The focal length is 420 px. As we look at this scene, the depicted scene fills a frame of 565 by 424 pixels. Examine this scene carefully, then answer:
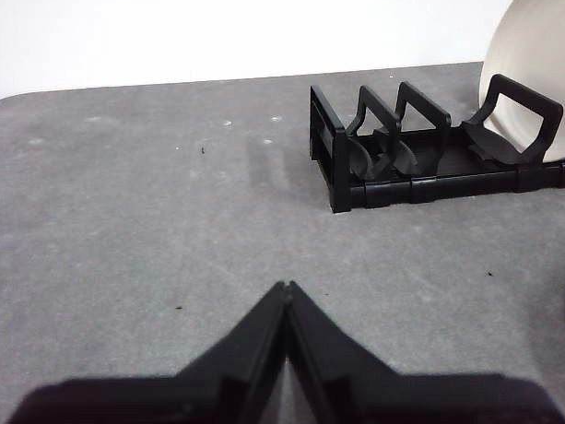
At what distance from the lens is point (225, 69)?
73.3 centimetres

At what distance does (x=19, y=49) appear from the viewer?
0.684 m

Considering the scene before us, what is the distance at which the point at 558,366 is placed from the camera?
0.240 meters

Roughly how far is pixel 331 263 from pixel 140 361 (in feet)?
0.492

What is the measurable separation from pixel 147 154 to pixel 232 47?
12.23 inches

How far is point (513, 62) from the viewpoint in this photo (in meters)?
0.462

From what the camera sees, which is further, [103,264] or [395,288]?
[103,264]

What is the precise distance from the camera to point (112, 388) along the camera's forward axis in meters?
0.056

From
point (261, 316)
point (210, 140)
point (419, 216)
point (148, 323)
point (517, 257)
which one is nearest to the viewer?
point (261, 316)

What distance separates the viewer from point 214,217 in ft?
1.260

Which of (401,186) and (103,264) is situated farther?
(401,186)

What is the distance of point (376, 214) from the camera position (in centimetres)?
37.5

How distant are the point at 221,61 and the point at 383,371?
2.356 feet

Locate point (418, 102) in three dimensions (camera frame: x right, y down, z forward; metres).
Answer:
(0.133, -0.106, 0.408)

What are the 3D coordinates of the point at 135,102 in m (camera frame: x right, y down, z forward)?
(-0.229, -0.171, 0.657)

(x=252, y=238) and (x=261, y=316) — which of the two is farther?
(x=252, y=238)

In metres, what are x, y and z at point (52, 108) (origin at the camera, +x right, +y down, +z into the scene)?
(-0.355, -0.161, 0.654)

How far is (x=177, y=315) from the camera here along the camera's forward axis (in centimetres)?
28.7

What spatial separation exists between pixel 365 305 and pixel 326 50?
56.2cm

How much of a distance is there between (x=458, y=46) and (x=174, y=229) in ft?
2.078

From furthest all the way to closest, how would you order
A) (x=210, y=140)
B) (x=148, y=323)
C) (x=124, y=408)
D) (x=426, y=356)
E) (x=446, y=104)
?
(x=446, y=104), (x=210, y=140), (x=148, y=323), (x=426, y=356), (x=124, y=408)

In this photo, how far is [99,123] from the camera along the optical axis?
0.588 m

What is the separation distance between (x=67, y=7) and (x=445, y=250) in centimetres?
67.1
